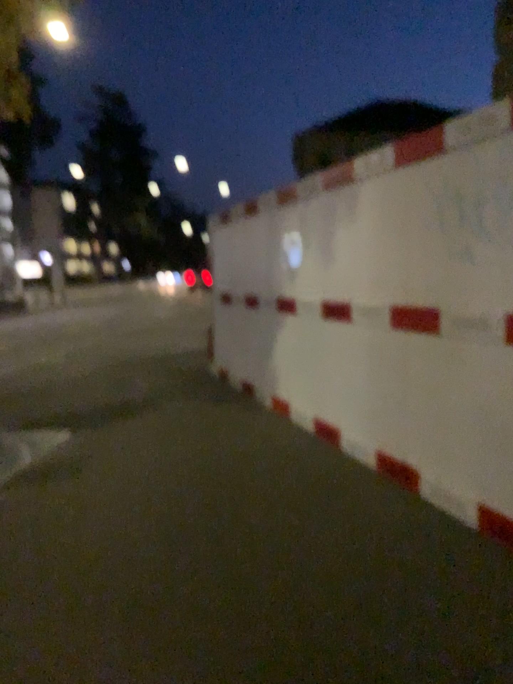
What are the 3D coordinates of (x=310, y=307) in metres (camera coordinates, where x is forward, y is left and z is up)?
(4.87, -0.46, 0.23)

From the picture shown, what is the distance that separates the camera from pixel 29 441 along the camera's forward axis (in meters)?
4.96

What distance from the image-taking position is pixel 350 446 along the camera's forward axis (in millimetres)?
4277

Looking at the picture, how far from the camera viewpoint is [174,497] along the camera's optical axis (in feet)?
11.7

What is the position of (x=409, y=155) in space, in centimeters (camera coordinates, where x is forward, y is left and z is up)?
(344, -91, 106)

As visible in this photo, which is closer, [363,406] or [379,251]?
[379,251]

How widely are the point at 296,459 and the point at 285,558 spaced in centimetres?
156

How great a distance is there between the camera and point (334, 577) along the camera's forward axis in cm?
258

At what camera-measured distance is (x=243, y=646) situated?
2094 mm

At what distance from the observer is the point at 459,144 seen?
302 cm

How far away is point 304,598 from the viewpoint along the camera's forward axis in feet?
7.91

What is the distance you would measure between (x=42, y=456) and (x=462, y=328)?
3.21 m

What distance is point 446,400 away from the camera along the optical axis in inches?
126

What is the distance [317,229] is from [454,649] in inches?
130

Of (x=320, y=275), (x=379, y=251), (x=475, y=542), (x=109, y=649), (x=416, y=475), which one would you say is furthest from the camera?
(x=320, y=275)

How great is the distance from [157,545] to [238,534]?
413 millimetres

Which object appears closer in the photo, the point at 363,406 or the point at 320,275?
the point at 363,406

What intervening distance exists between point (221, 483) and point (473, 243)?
212cm

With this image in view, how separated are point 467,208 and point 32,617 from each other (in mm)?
2737

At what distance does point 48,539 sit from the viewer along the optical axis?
299 centimetres

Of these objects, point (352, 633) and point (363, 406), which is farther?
point (363, 406)

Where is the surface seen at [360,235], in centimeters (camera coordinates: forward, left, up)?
(404, -73, 69)

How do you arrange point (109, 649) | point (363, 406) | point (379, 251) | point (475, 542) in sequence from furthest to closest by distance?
point (363, 406)
point (379, 251)
point (475, 542)
point (109, 649)
